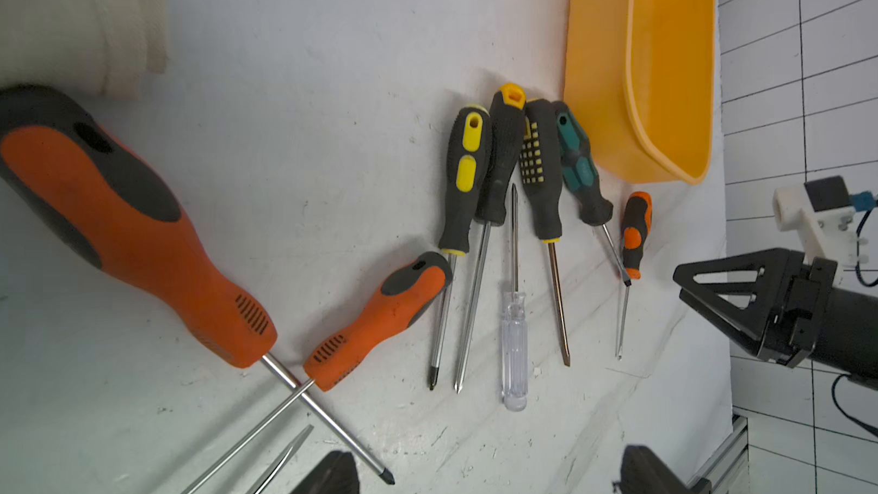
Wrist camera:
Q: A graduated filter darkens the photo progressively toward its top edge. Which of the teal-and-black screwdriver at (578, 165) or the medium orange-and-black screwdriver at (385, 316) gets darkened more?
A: the teal-and-black screwdriver
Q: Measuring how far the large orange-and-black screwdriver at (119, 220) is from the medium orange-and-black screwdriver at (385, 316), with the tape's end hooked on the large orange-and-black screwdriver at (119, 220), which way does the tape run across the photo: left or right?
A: right
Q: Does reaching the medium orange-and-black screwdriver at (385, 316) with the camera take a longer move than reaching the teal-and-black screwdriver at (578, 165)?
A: no
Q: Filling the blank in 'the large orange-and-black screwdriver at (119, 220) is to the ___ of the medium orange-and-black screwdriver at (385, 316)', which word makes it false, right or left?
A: right
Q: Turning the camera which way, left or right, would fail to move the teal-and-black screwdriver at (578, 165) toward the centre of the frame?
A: left
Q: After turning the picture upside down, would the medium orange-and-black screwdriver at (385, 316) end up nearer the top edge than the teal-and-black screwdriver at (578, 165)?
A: yes
